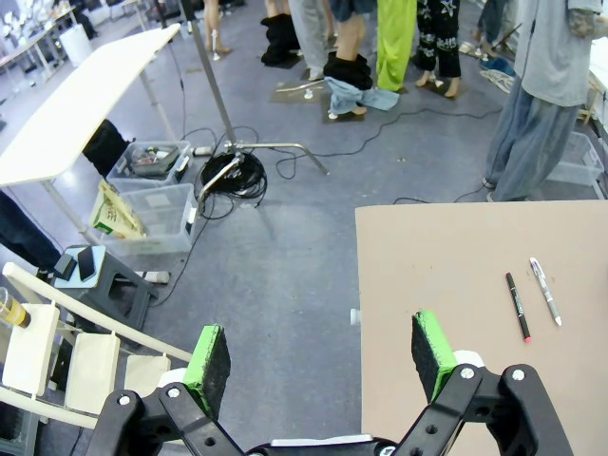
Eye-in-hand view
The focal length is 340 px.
Operator: Report the depth value at the stand at pixel (237, 161). Give it in centimetres. Return JSON.
Robot: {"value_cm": 195}
Operator: What's the range from the camera to point (516, 128), in centimetres? Return JSON.
Robot: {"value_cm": 132}
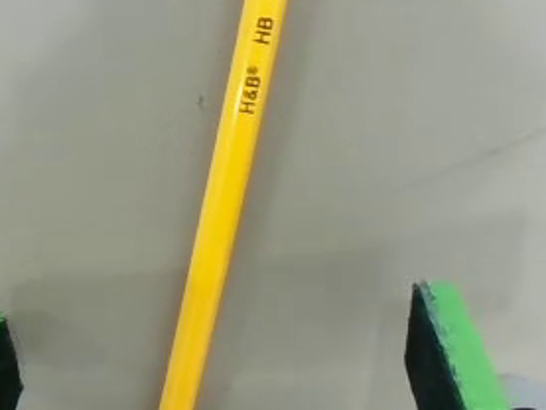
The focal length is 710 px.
Operator: Report the depth value at the pencil at pixel (249, 85). Give it in centimetres. Return JSON.
Robot: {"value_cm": 13}
Operator: What's the range from the camera to point (537, 115), in centimetres? Return JSON.
Robot: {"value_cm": 15}
